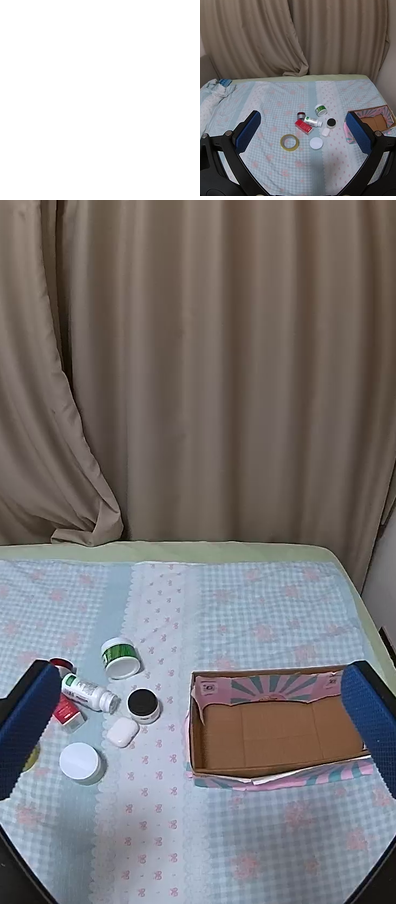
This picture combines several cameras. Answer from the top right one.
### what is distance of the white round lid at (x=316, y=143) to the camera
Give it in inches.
approximately 20.6in

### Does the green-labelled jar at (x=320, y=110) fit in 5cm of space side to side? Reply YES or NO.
NO

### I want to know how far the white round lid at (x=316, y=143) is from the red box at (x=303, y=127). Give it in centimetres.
approximately 12.7cm

